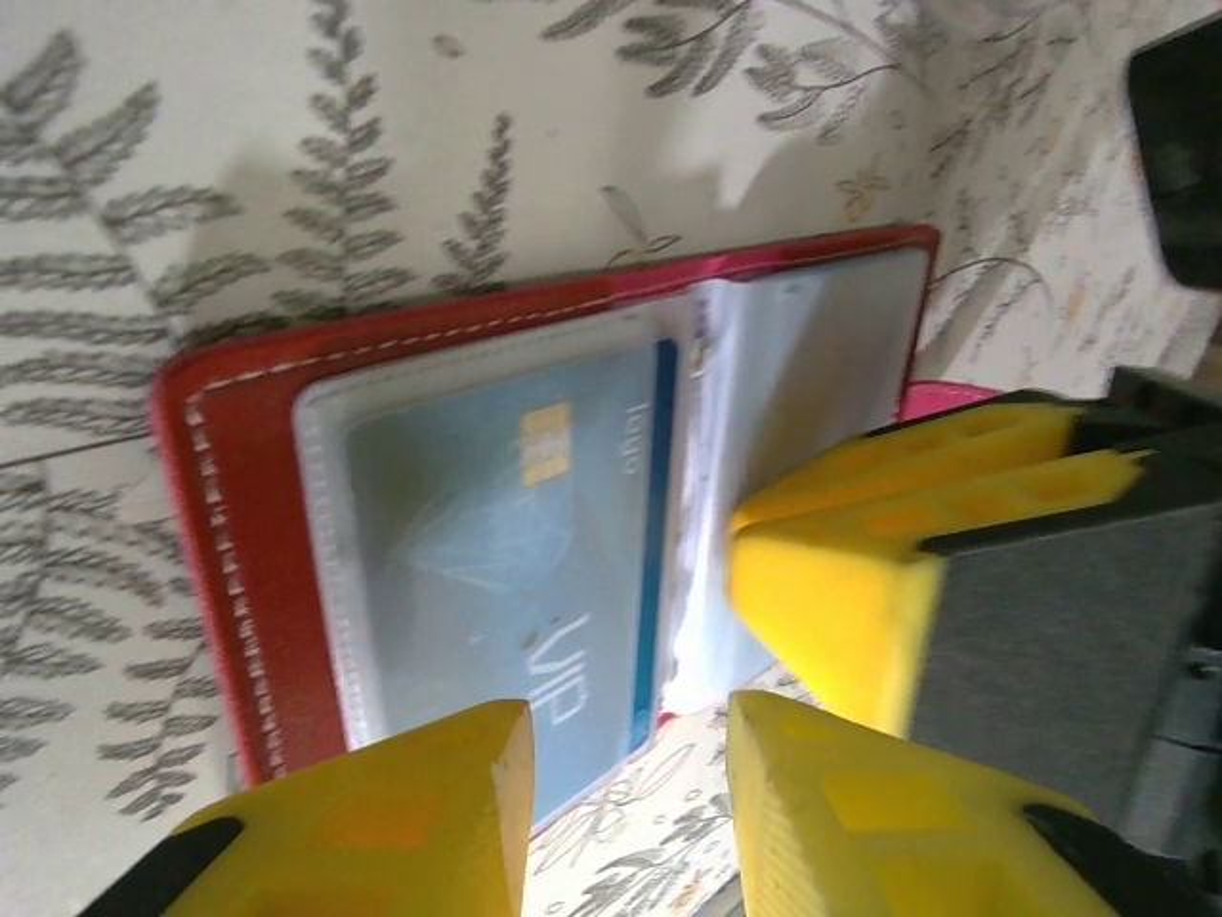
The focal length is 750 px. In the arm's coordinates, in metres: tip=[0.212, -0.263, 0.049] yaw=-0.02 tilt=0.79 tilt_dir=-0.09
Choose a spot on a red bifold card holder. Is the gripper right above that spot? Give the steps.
Red bifold card holder: at (455, 505)
Going straight down, the gripper lands at: (508, 636)
Error right in the picture ≈ -0.005 m
Error up in the picture ≈ 0.025 m
Picture right, in the arm's axes = (cos(yaw), sin(yaw)) = (cos(-0.02), sin(-0.02)) = (1.000, -0.020)
Picture up, in the arm's axes = (-sin(yaw), cos(yaw)) = (0.020, 1.000)
Move = error right · picture right + error up · picture up = -0.005 · (1.000, -0.020) + 0.025 · (0.020, 1.000) = (-0.005, 0.025) m
Goal = tip + move = (0.212, -0.263) + (-0.005, 0.025) = (0.207, -0.238) m
Length of the move = √((-0.005)² + 0.025²) = 0.025 m
Lined up (within 0.02 m)? 0.025 ≥ 0.02, so no
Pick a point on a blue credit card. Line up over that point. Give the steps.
Blue credit card: at (510, 497)
Going straight down, the gripper lands at: (508, 636)
Error right in the picture ≈ 0.004 m
Error up in the picture ≈ 0.022 m
Picture right, in the arm's axes = (cos(yaw), sin(yaw)) = (cos(-0.02), sin(-0.02)) = (1.000, -0.020)
Picture up, in the arm's axes = (-sin(yaw), cos(yaw)) = (0.020, 1.000)
Move = error right · picture right + error up · picture up = 0.004 · (1.000, -0.020) + 0.022 · (0.020, 1.000) = (0.004, 0.022) m
Goal = tip + move = (0.212, -0.263) + (0.004, 0.022) = (0.216, -0.241) m
Length of the move = √(0.004² + 0.022²) = 0.022 m
Lined up before moving (within 0.02 m)? 0.022 ≥ 0.02, so no
